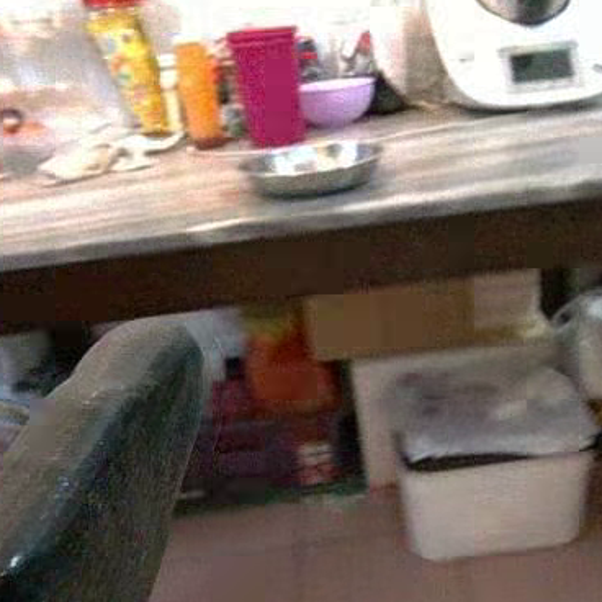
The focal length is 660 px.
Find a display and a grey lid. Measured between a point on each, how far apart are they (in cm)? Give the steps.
Display: at (542, 67), depth ≈ 95.1 cm
Grey lid: at (493, 452), depth ≈ 102.9 cm
Offset across the image ≈ 57.7 cm
Depth offset = 102.9 - 95.1 = 7.8 cm
Distance = √(offset across the image² + depth offset²) = √(57.7² + 7.8²) = 58.2 cm
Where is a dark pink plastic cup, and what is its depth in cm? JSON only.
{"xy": [270, 82], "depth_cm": 91.0}
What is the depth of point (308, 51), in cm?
113.3
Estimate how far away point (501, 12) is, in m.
0.981
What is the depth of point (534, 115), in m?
0.942
